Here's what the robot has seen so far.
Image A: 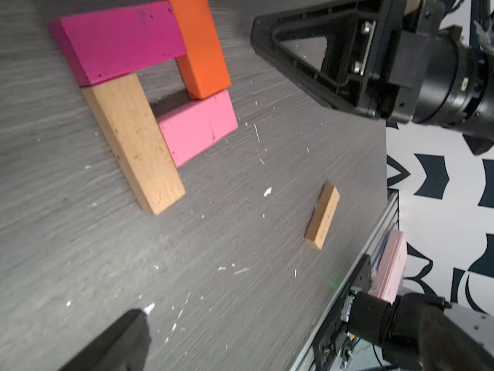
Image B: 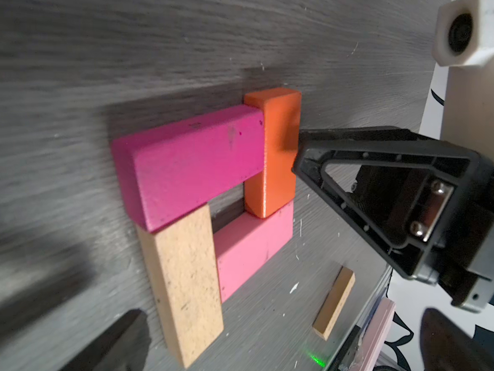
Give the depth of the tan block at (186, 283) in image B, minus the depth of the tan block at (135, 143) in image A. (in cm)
-3.9
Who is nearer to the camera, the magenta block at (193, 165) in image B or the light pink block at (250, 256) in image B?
magenta block
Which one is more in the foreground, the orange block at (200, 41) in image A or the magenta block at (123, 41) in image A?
magenta block
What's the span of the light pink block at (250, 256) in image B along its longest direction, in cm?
5.7
